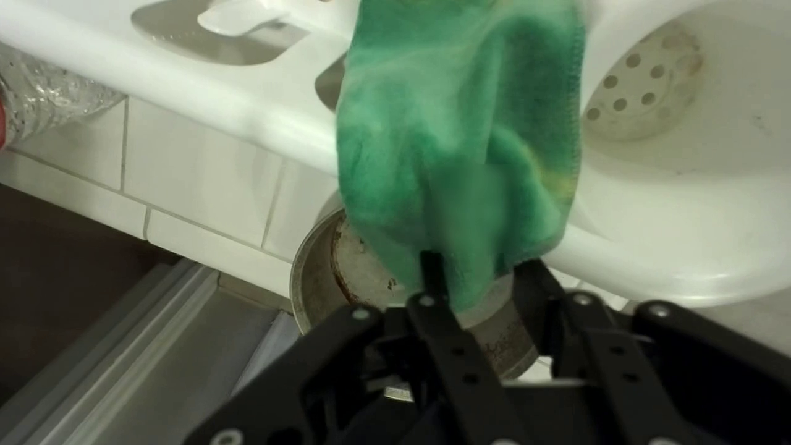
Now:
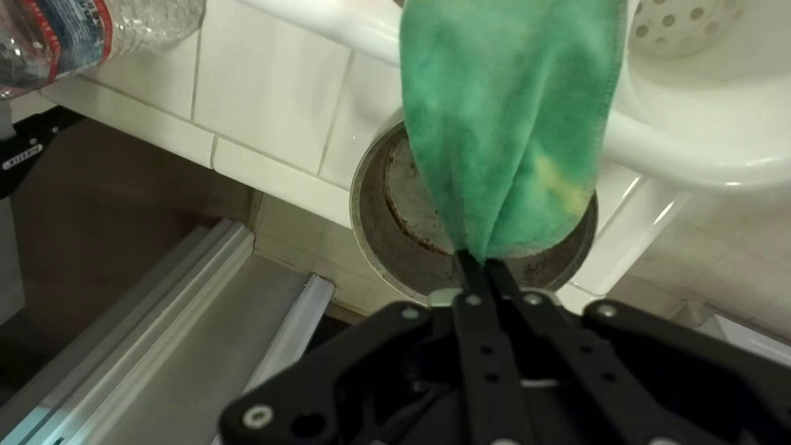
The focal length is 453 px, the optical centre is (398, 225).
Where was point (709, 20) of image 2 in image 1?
[660, 105]
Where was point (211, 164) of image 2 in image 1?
[144, 236]
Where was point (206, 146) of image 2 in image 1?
[138, 217]
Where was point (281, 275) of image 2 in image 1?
[247, 313]
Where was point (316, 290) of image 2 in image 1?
[283, 329]
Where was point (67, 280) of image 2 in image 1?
[16, 321]
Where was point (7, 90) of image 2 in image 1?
out of view
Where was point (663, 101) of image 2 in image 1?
[615, 200]
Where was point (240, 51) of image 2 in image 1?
[171, 121]
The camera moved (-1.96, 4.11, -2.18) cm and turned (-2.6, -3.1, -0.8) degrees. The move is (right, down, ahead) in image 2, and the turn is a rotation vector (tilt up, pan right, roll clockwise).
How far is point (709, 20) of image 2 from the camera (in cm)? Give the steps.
Same point in image 1: (660, 105)
Lens distortion: small
Without the rotation = (660, 105) rotated by (2.6, 3.1, 0.8) degrees = (700, 82)
Parallax in y = 82 - 20 = 62 px
Pixels from centre = 82 - 225 = -143 px
Depth = (focal length · move down - pixels from centre · move ahead) / parallax = (453 · 4.11 - (-143) · (-2.18)) / 62 = (1861.83 - 311.74) / 62 = 1550.09 / 62 = 25.0 cm
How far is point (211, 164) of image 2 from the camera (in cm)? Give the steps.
Same point in image 1: (144, 236)
Lens distortion: small
Without the rotation = (144, 236) rotated by (2.6, 3.1, 0.8) degrees = (175, 212)
Parallax in y = 212 - 164 = 48 px
Pixels from centre = 212 - 225 = -13 px
Depth = (focal length · move down - pixels from centre · move ahead) / parallax = (453 · 4.11 - (-13) · (-2.18)) / 48 = (1861.83 - 28.34) / 48 = 1833.49 / 48 = 38.2 cm
